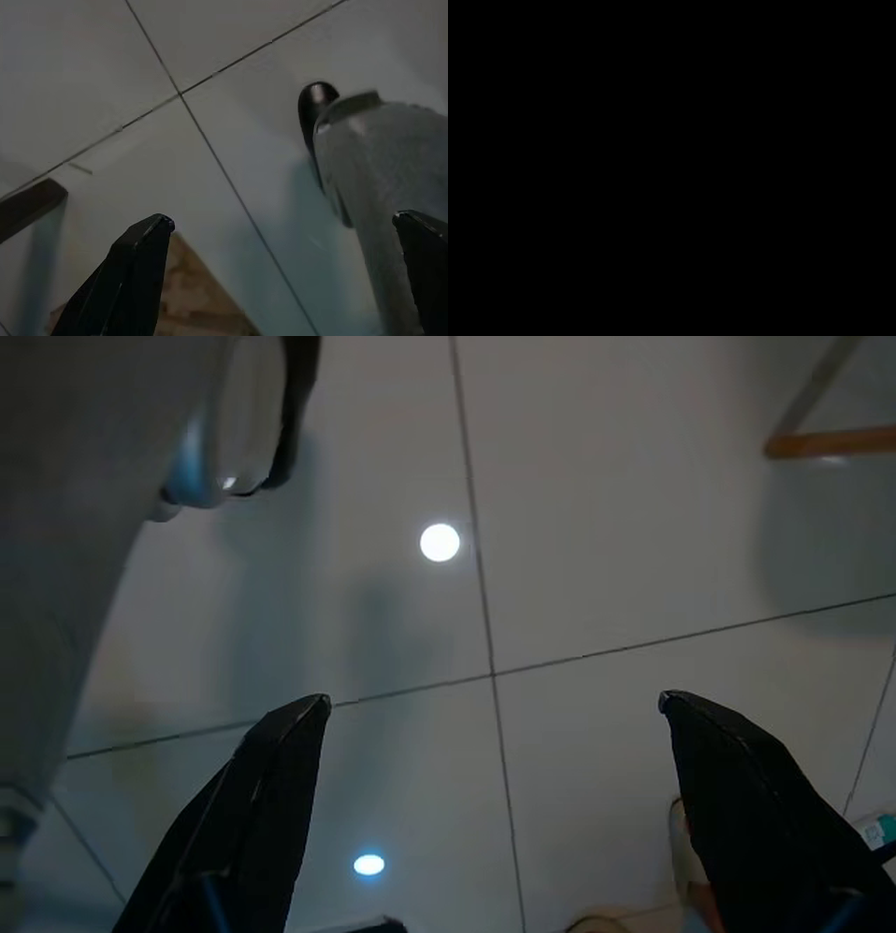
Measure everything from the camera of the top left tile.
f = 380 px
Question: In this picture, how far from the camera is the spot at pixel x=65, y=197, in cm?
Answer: I'd say 67.5 cm.

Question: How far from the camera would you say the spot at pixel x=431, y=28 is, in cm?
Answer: Roughly 54.5 cm.

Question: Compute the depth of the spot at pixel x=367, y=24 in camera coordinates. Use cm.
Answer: Around 55.2 cm.

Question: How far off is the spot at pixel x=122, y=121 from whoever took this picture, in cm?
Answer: Approximately 63.4 cm.

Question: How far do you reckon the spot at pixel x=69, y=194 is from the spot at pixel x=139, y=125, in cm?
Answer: 18.2 cm

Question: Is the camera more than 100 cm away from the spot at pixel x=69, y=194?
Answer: No

